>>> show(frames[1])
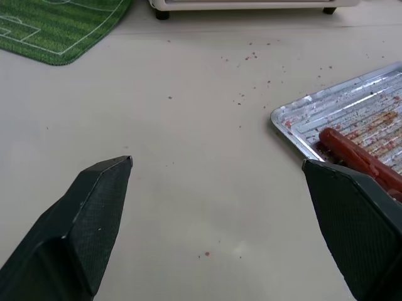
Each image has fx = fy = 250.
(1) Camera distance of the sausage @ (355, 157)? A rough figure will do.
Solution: The camera is 0.18 metres from the sausage @ (355, 157).
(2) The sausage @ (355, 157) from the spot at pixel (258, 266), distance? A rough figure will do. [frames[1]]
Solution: Looks like 0.11 metres.
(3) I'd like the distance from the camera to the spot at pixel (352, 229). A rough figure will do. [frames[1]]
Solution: I'd say 0.07 metres.
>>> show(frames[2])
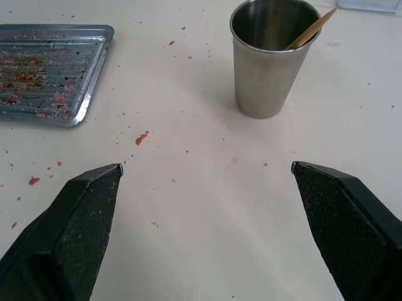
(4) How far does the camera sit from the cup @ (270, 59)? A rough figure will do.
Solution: Estimated at 0.19 metres.
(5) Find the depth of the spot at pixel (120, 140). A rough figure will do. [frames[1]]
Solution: Maybe 0.19 metres.
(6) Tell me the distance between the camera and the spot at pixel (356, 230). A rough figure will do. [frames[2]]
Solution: Looks like 0.07 metres.
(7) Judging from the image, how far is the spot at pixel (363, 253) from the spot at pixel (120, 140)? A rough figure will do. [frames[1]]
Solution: That's roughly 0.17 metres.
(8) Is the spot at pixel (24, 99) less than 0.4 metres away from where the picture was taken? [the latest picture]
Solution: yes
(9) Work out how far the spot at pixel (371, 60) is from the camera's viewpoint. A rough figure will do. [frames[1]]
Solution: It's about 0.32 metres away.
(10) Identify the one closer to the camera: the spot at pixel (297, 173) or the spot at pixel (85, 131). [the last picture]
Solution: I'd say the spot at pixel (297, 173).
